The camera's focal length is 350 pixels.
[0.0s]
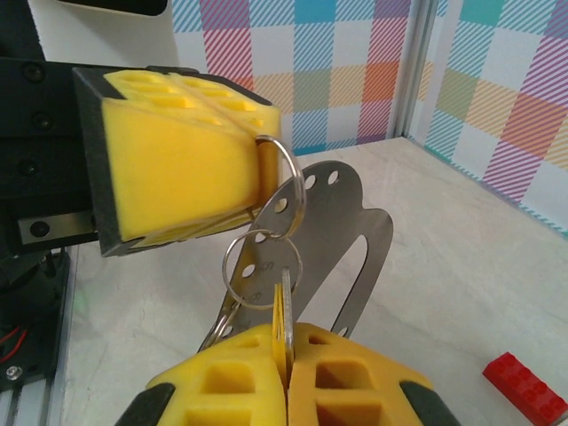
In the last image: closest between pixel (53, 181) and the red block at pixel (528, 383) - pixel (53, 181)
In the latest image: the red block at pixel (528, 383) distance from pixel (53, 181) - 42.7 centimeters
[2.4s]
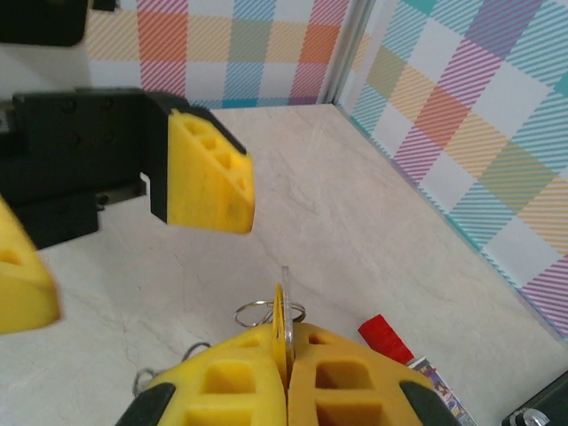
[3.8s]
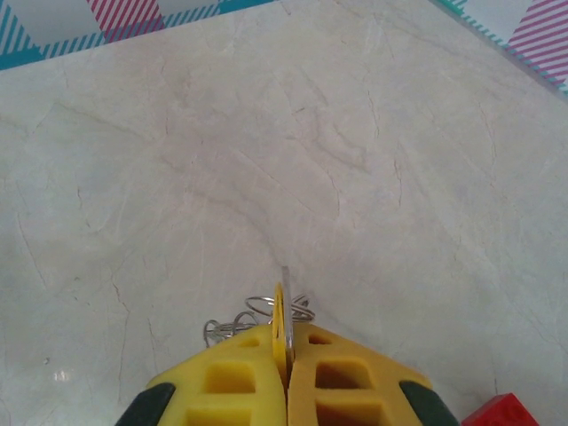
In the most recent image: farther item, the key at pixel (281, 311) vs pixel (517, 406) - pixel (517, 406)
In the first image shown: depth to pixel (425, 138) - 82.3 centimeters
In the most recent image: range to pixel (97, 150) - 34.7 centimeters
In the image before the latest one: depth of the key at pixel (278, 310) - 8.5 centimeters
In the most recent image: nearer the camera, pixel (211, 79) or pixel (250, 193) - pixel (250, 193)
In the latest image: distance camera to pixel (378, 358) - 7.1 centimeters
